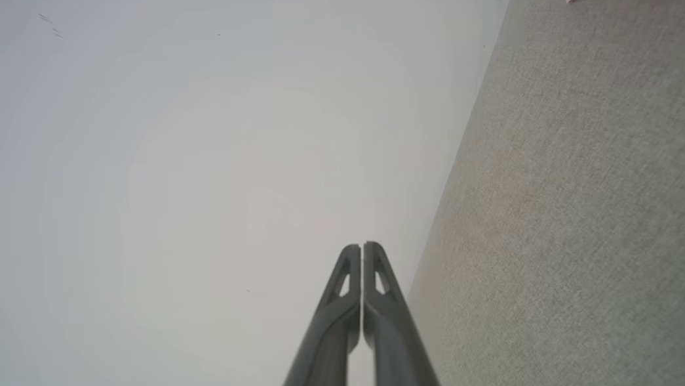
- closer one (the spot at 227,236, the spot at 459,200): spot at 459,200
- depth to the spot at 109,140 (inches): 22.5
- the spot at 421,165 z-depth (inches): 24.1
